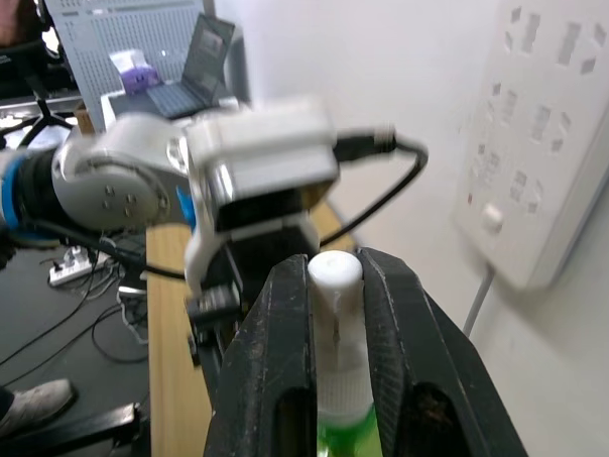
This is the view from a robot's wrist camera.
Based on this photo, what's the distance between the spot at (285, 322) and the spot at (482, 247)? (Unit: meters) Looks like 0.242 m.
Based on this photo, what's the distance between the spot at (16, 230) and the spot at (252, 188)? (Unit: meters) Looks like 0.207 m.
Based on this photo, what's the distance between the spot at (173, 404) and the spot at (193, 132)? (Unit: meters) Looks like 0.338 m.
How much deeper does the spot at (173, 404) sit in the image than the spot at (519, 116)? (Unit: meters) Around 0.160 m deeper.
